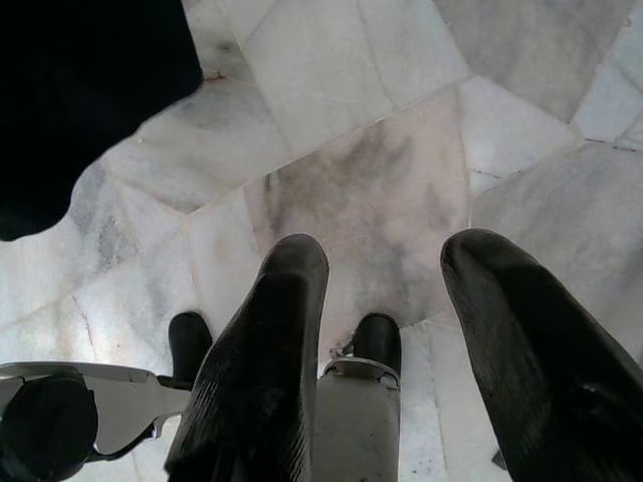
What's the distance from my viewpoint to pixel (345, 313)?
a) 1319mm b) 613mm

b

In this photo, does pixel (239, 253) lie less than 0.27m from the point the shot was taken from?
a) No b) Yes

a

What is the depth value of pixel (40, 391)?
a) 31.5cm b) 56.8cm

a

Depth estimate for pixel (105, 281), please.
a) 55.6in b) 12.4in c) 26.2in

c

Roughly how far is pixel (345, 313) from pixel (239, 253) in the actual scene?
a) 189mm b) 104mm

a

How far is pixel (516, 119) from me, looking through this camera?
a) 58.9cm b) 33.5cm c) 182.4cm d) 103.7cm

a

